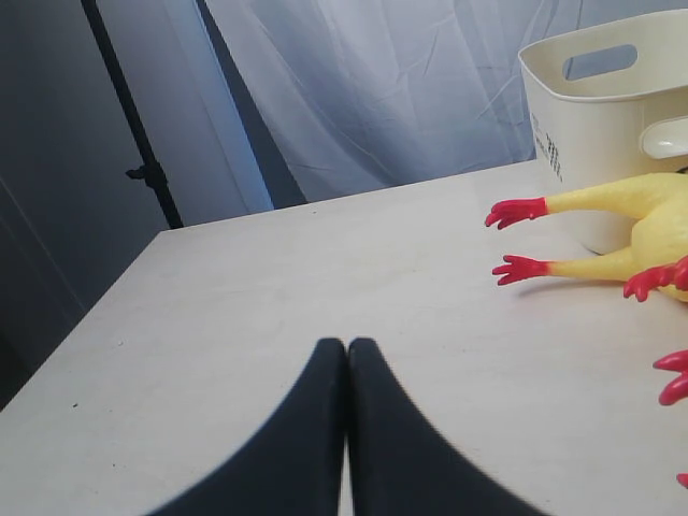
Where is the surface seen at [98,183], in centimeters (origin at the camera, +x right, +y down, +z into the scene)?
(-54.7, -11.4, 119.8)

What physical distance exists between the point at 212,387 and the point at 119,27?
0.81m

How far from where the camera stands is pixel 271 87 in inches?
35.30

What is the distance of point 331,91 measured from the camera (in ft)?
2.82

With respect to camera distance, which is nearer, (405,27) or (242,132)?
(405,27)

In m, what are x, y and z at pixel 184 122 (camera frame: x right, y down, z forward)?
(-0.324, -0.230, 1.090)

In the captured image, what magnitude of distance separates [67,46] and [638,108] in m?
1.05

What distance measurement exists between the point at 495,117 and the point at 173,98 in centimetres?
63.7

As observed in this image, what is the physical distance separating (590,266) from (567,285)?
26 mm

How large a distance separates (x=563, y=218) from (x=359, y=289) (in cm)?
19.9

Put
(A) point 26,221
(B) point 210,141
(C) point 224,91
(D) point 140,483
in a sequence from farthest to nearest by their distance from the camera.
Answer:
1. (A) point 26,221
2. (B) point 210,141
3. (C) point 224,91
4. (D) point 140,483

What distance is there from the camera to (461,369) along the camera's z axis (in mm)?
385

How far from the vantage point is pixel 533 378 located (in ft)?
1.19

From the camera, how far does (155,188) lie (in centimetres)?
84.4

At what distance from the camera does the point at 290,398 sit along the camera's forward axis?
8.8 centimetres

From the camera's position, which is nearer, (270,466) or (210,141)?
(270,466)

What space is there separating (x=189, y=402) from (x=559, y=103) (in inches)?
14.81

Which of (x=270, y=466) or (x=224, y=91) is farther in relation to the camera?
(x=224, y=91)

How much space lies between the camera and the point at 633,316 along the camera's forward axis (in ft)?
1.27

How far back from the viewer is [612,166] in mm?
396

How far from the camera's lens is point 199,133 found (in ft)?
3.59

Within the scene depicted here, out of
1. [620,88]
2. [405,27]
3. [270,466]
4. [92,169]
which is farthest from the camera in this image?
[92,169]

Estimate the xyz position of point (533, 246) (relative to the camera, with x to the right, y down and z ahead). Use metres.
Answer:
(0.179, 0.012, 0.495)
